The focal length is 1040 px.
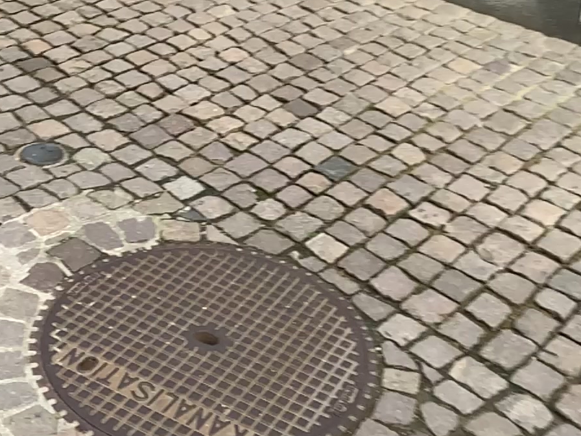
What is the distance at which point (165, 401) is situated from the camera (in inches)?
81.3

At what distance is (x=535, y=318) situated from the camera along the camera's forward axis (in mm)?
2400

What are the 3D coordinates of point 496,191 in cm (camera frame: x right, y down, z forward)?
(56, -7, 281)

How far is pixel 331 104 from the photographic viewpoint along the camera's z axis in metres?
3.16

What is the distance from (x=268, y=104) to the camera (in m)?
3.14

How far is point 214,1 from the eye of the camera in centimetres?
373

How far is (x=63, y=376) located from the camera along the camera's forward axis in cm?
208

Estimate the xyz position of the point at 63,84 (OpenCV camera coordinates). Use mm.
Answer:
(-697, -408, 3146)

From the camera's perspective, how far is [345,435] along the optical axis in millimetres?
2048

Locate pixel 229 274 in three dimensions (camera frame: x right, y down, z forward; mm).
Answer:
(-145, 131, 2444)

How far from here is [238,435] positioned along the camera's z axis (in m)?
2.01

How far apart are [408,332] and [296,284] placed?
0.29 meters

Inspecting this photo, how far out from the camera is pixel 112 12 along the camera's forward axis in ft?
11.8
